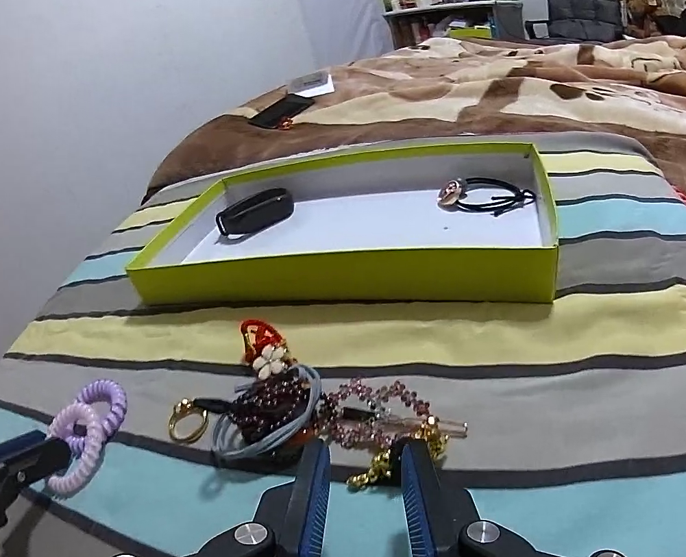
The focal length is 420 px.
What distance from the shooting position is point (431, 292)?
0.210 metres

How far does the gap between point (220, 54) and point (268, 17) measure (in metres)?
0.342

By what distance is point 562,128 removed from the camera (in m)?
0.565

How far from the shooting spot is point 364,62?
1181mm

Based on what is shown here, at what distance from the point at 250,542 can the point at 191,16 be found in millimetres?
1906

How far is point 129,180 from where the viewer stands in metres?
1.453

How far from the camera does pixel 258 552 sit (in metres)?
0.066

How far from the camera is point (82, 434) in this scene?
20.0cm

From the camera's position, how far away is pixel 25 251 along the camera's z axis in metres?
1.193

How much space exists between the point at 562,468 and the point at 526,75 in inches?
38.47

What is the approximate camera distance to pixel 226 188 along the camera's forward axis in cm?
38.9

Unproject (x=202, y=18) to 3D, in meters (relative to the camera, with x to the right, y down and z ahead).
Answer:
(-0.594, -1.131, 1.478)

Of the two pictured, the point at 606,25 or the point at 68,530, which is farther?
the point at 606,25

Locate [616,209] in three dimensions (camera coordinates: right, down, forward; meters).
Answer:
(0.183, -0.055, 0.241)

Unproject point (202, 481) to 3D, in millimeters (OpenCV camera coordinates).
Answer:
(-62, 85, 158)

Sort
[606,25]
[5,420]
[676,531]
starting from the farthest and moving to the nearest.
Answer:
[606,25]
[5,420]
[676,531]

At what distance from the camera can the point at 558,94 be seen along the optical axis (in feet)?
2.284

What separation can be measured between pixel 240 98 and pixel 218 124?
0.953 metres

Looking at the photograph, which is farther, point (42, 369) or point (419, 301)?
point (42, 369)

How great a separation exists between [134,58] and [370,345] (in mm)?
1658

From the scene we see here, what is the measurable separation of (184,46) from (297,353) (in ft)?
5.686

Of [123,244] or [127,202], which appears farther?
[127,202]

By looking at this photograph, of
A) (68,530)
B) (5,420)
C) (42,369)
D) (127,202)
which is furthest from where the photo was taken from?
(127,202)
